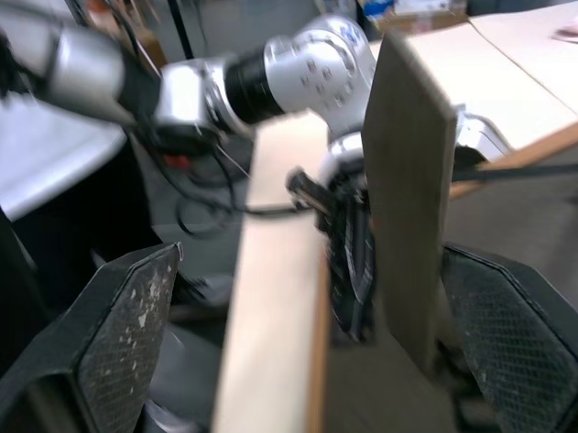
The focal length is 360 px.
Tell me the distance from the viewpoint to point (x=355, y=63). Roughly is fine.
Roughly 255mm.
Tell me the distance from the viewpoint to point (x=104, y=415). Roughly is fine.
Roughly 61mm.
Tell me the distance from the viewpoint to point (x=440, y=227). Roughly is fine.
Roughly 91mm.
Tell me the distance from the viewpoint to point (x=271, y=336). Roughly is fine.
Roughly 278mm.
